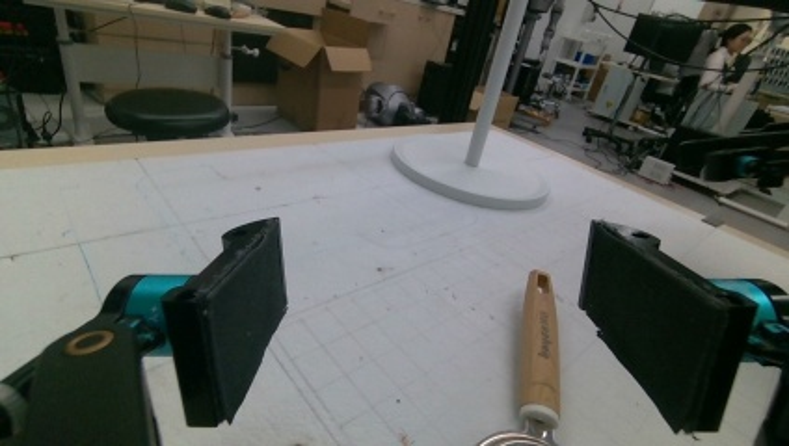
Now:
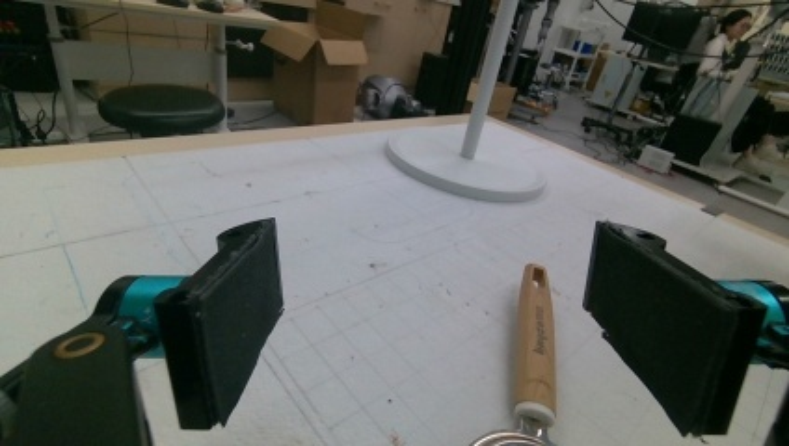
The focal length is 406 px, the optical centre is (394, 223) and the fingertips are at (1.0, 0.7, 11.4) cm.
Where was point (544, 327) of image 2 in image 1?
[548, 332]
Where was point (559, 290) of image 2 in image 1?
[562, 297]
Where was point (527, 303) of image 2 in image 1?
[531, 309]
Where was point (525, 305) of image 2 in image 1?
[530, 310]
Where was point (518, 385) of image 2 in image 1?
[523, 388]
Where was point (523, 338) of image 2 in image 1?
[527, 342]
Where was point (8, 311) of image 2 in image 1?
[29, 306]
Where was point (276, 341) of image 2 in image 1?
[287, 340]
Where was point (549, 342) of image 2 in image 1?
[554, 347]
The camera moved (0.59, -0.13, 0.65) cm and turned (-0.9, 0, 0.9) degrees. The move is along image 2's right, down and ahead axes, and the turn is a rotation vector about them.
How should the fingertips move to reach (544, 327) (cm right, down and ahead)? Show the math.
Same point in image 1: (548, 332)
Lens distortion: small
Corrected for the turn = (548, 332) rotated by (0.9, 0, -0.9) degrees = (549, 323)
Disparity in x = 549 − 544 = 5 px, too small to triangulate
Depth ≈ 24.4 cm
Right of the camera ≈ 9.1 cm
Down from the camera ≈ 6.4 cm
From the fingertips = (right, down, depth) − fingertips = (9.1, 6.4, 24.4) − (1.0, 0.7, 11.4) = (8.1, 5.7, 13.0) cm
Is that point where the fingertips would close? no
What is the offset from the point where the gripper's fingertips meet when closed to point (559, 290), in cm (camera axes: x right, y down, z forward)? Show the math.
Same point in image 1: (562, 297)
Lens distortion: small
Corrected for the turn = (562, 297) rotated by (0.9, 0, -0.9) degrees = (563, 288)
Disparity in x = 563 − 559 = 4 px, too small to triangulate
Depth ≈ 32.1 cm
Right of the camera = (x − centre x) × depth ÷ focal length = (559 − 394) × 32.1 ÷ 406 = 13.0 cm
Down from the camera = (y − centre y) × depth ÷ focal length = (290 − 223) × 32.1 ÷ 406 = 5.3 cm
From the fingertips = (right, down, depth) − fingertips = (13.0, 5.3, 32.1) − (1.0, 0.7, 11.4) = (12.0, 4.6, 20.7) cm
Is that point where the fingertips would close? no
